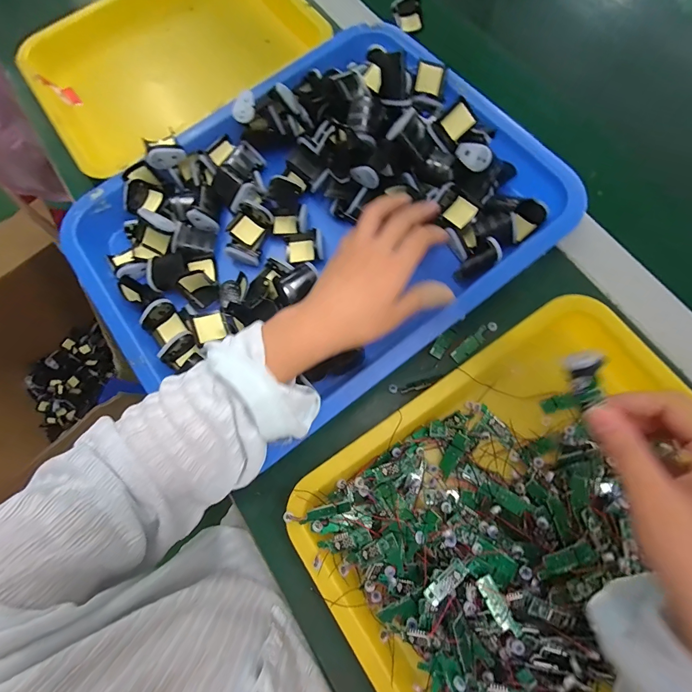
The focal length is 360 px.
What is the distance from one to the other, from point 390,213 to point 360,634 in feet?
1.051

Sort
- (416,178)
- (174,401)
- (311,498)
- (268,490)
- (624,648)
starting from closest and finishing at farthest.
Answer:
(624,648), (174,401), (311,498), (268,490), (416,178)

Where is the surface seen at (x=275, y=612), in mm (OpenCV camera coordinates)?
(-59, 223, 302)

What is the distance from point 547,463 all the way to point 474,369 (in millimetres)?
101

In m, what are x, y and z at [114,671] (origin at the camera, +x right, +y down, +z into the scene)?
(-0.118, 0.166, 0.184)

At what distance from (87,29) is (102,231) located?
287 millimetres

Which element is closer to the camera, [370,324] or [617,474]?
[617,474]

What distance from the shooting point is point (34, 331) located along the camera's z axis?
95.5 cm

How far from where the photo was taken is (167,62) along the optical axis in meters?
0.500

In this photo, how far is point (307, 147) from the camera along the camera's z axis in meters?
0.394

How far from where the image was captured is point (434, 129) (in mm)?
366

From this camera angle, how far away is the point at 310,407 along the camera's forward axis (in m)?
0.287

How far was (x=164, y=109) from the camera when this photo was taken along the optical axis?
1.706 ft

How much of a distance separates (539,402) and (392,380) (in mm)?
132

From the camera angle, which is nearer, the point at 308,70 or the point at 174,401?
the point at 174,401

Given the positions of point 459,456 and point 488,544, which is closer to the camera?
point 488,544

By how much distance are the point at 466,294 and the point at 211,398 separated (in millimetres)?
232

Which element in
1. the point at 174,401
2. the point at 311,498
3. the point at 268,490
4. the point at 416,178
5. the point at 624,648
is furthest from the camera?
the point at 416,178

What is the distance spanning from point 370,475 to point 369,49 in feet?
1.502

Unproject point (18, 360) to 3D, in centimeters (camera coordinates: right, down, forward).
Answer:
(-87.2, 3.8, 96.4)

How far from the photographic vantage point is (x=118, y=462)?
246mm

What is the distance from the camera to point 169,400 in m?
0.262

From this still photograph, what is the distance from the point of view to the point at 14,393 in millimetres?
957
